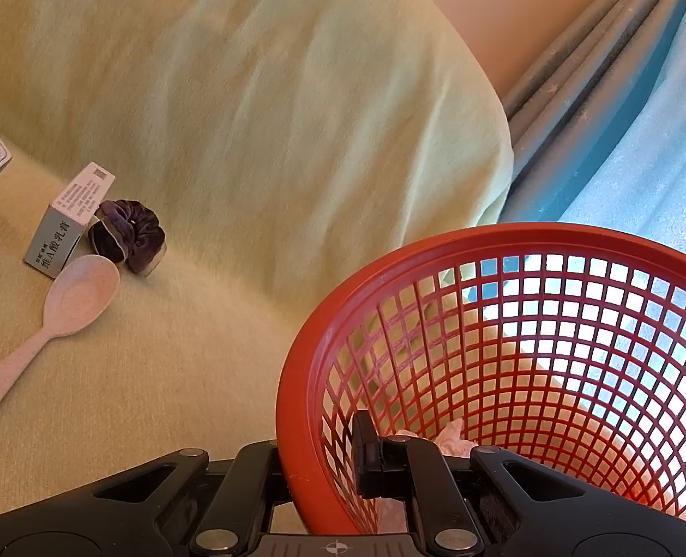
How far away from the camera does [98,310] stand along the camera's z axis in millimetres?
228

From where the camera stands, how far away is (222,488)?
0.065m

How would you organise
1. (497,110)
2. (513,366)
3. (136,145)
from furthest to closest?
(497,110), (136,145), (513,366)

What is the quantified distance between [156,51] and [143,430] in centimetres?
34.5

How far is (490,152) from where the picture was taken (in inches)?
20.44

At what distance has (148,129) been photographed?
0.352m

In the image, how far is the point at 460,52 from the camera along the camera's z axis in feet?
1.498

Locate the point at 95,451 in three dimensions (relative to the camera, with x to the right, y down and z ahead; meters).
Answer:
(-0.122, 0.085, 0.158)

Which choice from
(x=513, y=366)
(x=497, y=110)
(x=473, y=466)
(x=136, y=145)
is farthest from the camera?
(x=497, y=110)

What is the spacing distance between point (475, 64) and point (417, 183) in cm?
19.9

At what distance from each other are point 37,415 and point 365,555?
7.04 inches

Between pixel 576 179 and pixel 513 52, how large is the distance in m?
0.263

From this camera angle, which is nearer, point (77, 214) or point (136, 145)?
point (77, 214)

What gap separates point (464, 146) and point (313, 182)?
0.691 ft

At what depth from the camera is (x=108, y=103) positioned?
320 mm

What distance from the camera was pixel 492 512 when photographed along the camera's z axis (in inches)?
2.46

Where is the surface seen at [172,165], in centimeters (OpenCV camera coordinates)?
(-17.6, -12.1, 38.3)

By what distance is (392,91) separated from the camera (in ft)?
1.432

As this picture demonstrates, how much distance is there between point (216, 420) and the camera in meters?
0.257

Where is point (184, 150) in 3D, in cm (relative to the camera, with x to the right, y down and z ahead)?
(-16.3, -13.7, 38.3)

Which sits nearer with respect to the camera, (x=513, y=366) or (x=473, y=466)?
(x=473, y=466)

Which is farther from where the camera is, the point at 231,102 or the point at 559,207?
the point at 559,207

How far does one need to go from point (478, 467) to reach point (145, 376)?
22.4cm
